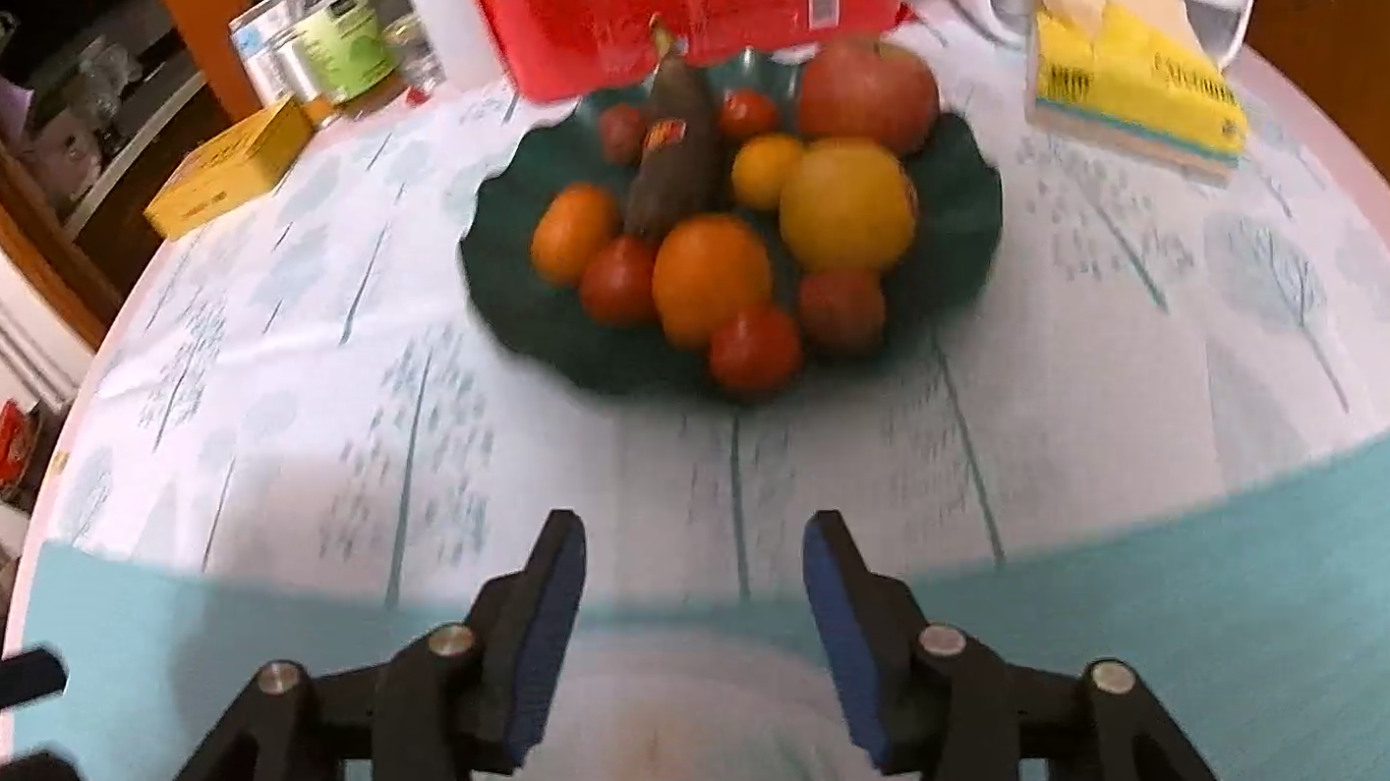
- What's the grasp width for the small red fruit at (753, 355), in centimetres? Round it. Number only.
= 3
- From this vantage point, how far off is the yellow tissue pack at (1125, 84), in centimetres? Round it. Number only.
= 23
